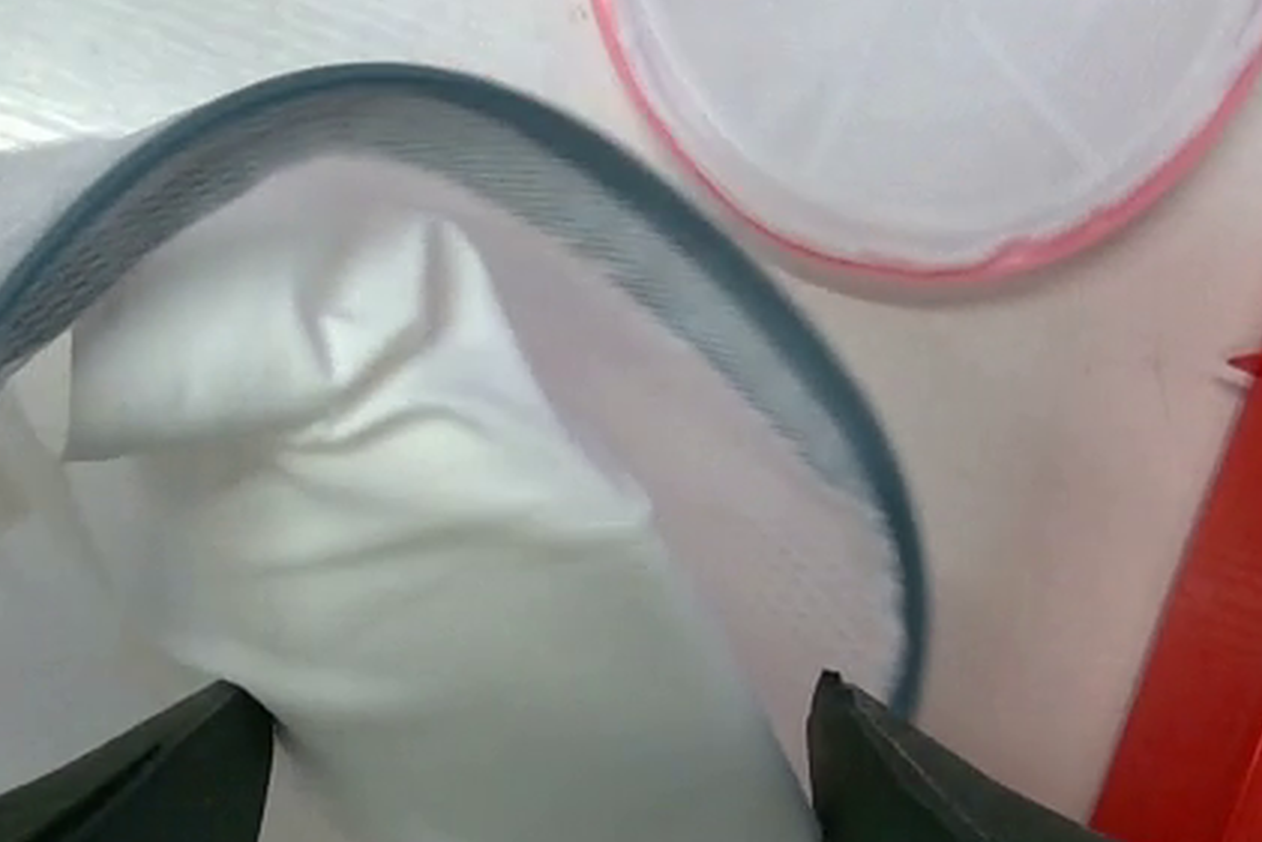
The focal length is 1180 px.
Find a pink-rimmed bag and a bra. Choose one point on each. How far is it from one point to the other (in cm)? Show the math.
Pink-rimmed bag: pixel (942, 31), depth ≈ 27.1 cm
Bra: pixel (466, 555), depth ≈ 13.5 cm
Difference in the image plane ≈ 15.6 cm
Depth difference = 27.1 − 13.5 = 13.6 cm
Distance = √(difference in the image plane² + depth difference²) = √(15.6² + 13.6²) = 20.7 cm
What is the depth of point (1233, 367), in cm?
27.7
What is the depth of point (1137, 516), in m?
0.288
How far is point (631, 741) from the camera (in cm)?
13.8
